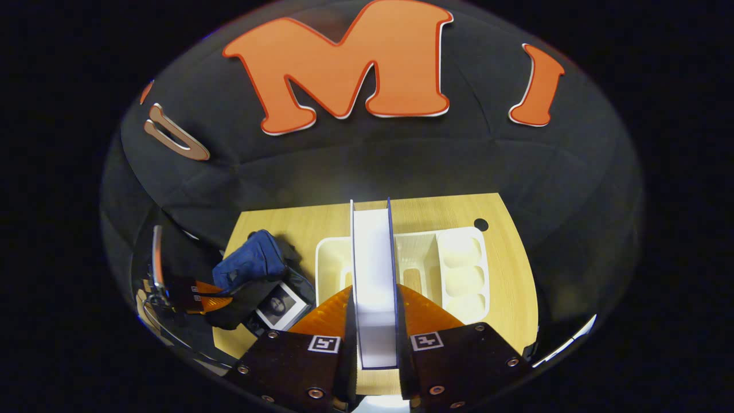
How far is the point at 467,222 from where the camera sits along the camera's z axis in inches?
20.91

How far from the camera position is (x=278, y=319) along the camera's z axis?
354 millimetres

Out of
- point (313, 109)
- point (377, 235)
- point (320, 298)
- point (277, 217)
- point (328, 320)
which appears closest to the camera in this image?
point (328, 320)

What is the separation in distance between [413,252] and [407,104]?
0.35m

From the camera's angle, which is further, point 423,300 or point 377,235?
point 377,235

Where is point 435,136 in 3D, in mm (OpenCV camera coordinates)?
(141, -179, 342)

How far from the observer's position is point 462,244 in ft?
1.08

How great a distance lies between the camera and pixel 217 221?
0.58 m

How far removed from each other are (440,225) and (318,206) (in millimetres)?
427

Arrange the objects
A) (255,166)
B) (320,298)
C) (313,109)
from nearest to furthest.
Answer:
(313,109) < (320,298) < (255,166)

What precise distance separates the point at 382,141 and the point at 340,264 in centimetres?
35.7

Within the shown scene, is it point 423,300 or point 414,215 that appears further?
point 414,215

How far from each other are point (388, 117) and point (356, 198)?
1.151 ft

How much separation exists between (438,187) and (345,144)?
0.33 meters

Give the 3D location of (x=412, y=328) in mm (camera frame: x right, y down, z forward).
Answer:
(23, 70, 77)

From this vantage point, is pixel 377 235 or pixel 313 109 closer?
pixel 377 235

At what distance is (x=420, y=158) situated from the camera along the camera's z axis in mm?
417

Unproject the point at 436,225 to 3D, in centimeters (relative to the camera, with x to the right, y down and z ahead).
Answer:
(21.2, 5.0, 54.6)

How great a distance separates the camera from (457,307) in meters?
0.27

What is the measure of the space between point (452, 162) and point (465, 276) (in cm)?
30.9

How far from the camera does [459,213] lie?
0.56 metres

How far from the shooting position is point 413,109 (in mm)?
278

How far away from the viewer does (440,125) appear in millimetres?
310
